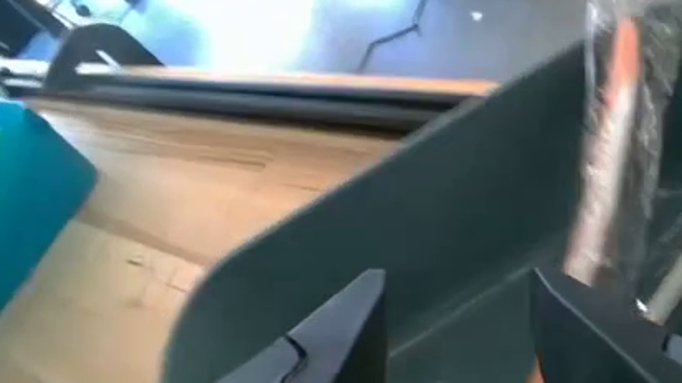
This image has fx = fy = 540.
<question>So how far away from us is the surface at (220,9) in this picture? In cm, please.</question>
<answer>245.8 centimetres</answer>
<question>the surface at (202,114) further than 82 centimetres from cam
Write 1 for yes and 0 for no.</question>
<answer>0</answer>
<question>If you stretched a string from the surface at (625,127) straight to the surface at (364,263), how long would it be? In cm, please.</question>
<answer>9.6 centimetres</answer>
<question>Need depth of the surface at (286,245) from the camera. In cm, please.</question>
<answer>17.8 centimetres</answer>
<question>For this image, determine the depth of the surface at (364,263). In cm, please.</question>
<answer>18.8 centimetres</answer>
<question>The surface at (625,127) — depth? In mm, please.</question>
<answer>140 millimetres</answer>
